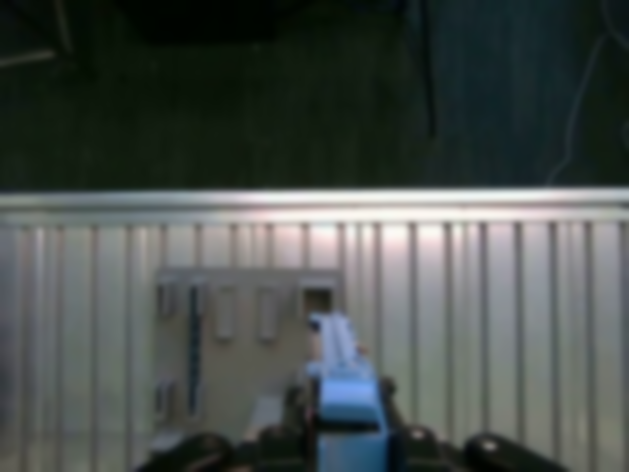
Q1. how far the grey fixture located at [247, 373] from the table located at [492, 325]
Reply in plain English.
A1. Approximately 27.5 centimeters.

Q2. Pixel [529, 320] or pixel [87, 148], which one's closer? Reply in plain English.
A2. Pixel [529, 320] is nearer the lens.

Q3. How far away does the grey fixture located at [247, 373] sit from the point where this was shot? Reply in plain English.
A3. Roughly 42.0 centimeters.

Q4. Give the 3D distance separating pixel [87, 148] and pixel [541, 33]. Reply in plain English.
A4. Approximately 155.1 centimeters.

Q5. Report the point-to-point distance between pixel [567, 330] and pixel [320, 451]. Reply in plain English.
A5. Looks like 42.5 centimeters.

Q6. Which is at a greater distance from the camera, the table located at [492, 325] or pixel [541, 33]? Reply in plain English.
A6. Looks like pixel [541, 33].

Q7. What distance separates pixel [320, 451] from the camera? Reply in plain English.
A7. It's about 11.3 centimeters away.

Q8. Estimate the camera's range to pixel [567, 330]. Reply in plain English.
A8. Somewhere near 42.9 centimeters.

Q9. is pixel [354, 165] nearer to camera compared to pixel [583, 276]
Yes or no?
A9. no

